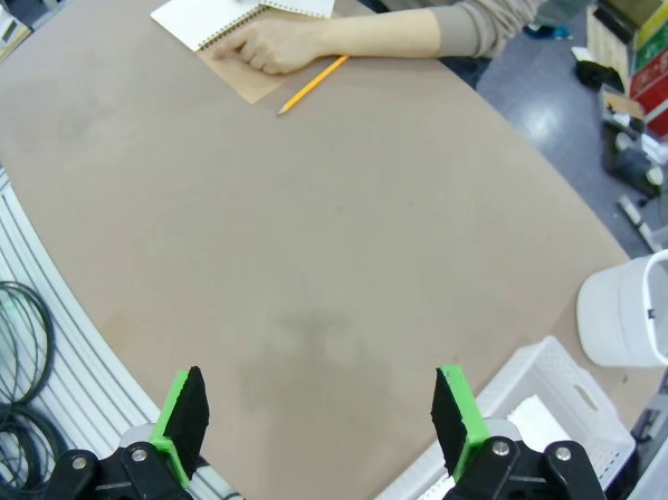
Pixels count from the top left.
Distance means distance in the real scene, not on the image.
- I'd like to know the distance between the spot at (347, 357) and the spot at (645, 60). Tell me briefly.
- roughly 2410 mm
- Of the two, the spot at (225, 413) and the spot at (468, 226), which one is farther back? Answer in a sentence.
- The more distant is the spot at (468, 226).
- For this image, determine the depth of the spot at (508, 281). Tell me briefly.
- 477 mm.
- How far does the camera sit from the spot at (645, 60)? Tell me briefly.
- Estimated at 1613 mm.
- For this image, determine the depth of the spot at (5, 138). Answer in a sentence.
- Its depth is about 487 mm.
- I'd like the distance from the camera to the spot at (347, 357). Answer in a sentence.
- I'd say 446 mm.
